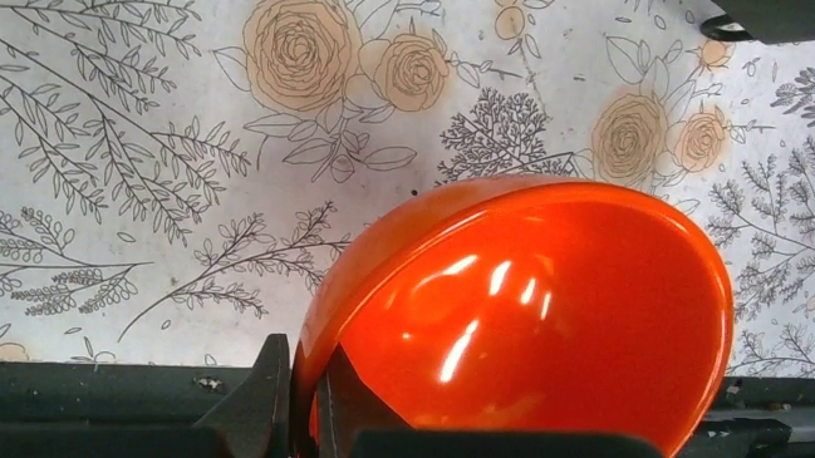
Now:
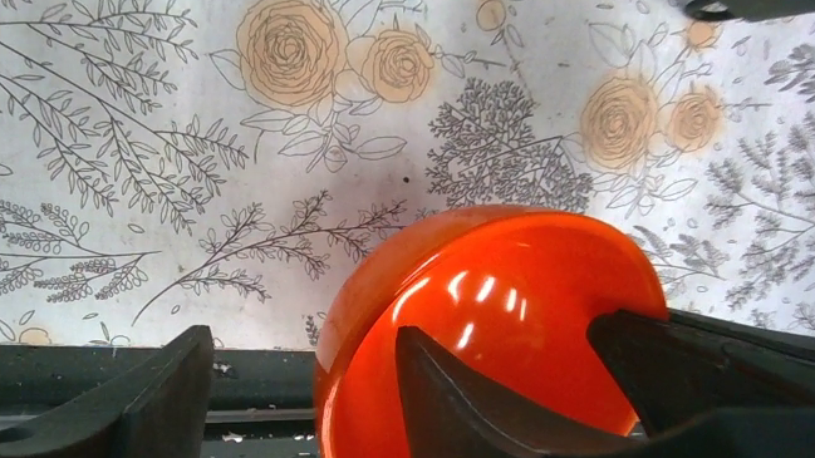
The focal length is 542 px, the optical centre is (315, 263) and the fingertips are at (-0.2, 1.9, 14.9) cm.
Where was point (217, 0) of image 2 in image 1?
out of view
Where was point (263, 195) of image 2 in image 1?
[264, 204]
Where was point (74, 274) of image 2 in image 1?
[57, 285]
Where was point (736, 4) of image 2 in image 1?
[750, 25]
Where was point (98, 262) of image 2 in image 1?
[83, 273]
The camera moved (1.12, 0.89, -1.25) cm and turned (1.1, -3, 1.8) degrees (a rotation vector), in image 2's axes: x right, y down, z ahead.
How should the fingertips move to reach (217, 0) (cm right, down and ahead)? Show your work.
In image 1: out of view, so can't triangulate
Depth ≈ 18.1 cm
Right of the camera = (x - centre x) × depth / focal length = (217 - 315) × 18.1 / 542 = -3.3 cm
Down from the camera = (y - centre y) × depth / focal length = (0 - 263) × 18.1 / 542 = -8.8 cm
From the fingertips = (right, down, depth) - fingertips = (-3.3, -8.8, 18.1) - (-0.2, 1.9, 14.9) = (-3.1, -10.7, 3.2) cm
Is that point where the fingertips would close? no
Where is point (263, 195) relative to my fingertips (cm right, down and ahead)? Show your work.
In image 1: (264, 204)
Lens distortion: small
Without the rotation = (264, 204) rotated by (-1.1, 3, -1.8) degrees = (291, 216)
Shift in x = 291 - 263 = 28 px
Pixels from centre = 291 - 315 = -24 px
Depth = (focal length × move right - pixels from centre × move ahead) / shift = (542 × 1.12 - (-24) × (-1.25)) / 28 = (607.04 - 30) / 28 = 577.04 / 28 = 20.6 cm
Right of the camera = (x - centre x) × depth / focal length = (263 - 315) × 20.6 / 542 = -2.0 cm
Down from the camera = (y - centre y) × depth / focal length = (195 - 263) × 20.6 / 542 = -2.6 cm
From the fingertips = (right, down, depth) - fingertips = (-2.0, -2.6, 20.6) - (-0.2, 1.9, 14.9) = (-1.8, -4.5, 5.7) cm
Is that point where the fingertips would close? no
